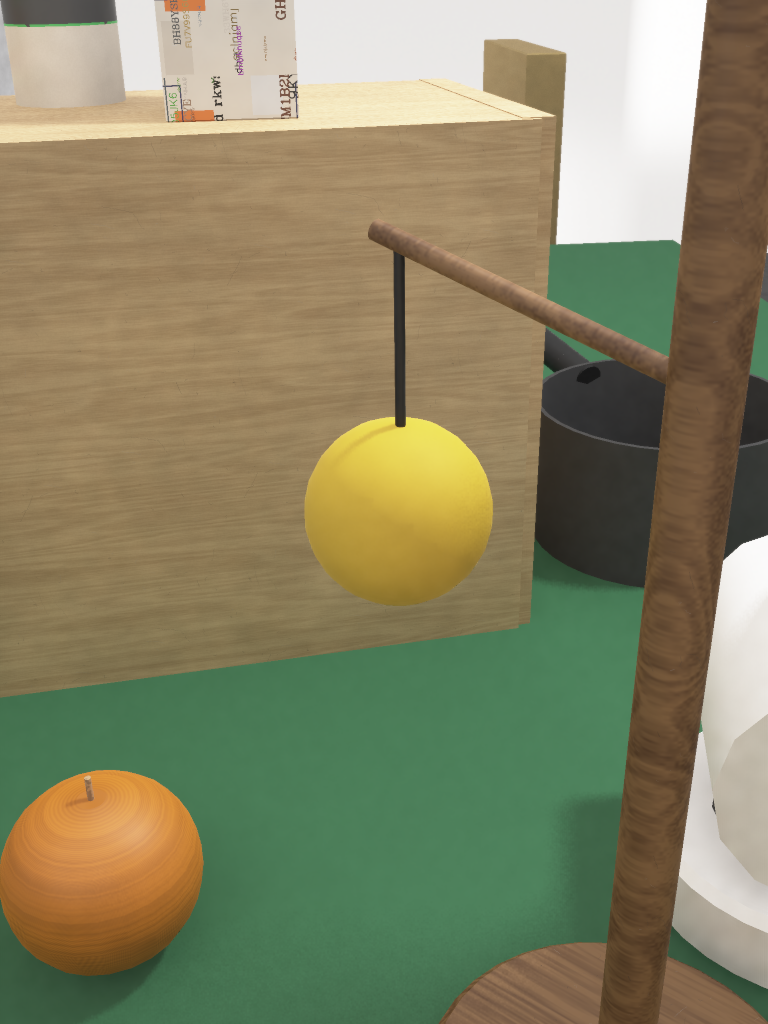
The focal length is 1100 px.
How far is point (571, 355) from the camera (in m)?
0.791
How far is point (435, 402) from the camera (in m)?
0.572
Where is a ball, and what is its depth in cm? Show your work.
Position in the image: (398, 511)
Edges: (304, 511), (492, 511)
Size in pixels = 492 − 304 = 188 px
Actual size ≈ 5.5 cm
Distance from the camera = focal length × actual size / size in pixels = 1100 × 5.5 / 188 = 32.2 cm
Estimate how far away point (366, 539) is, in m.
0.305
